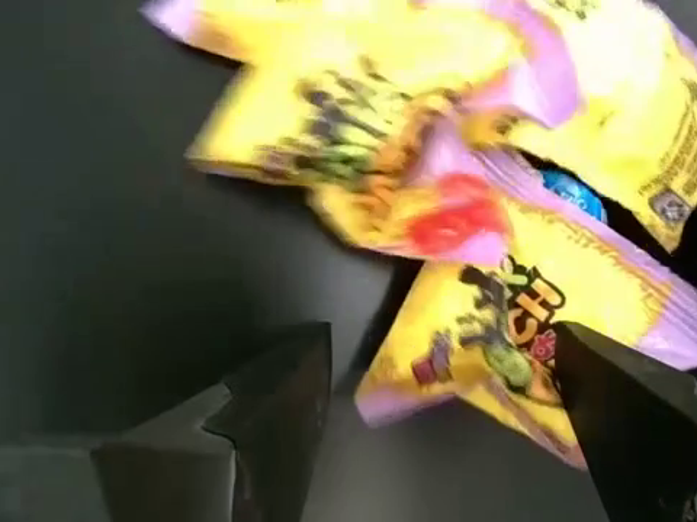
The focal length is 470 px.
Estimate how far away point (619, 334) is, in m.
0.107
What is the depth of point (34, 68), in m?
0.102
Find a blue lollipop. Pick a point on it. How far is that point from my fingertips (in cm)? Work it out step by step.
Where the fingertips would meet: at (444, 343), depth ≈ 10.9 cm
Blue lollipop: at (565, 192), depth ≈ 11.7 cm
Ahead = object depth − fingertip depth = 11.7 − 10.9 = 0.8 cm
Right of the fingertips ≈ 3.1 cm
Down from the fingertips ≈ -3.6 cm
Straight-line distance = √(ahead² + right² + down²) = √(0.8² + 3.1² + (-3.6)²) = 4.8 cm
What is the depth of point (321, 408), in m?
0.094
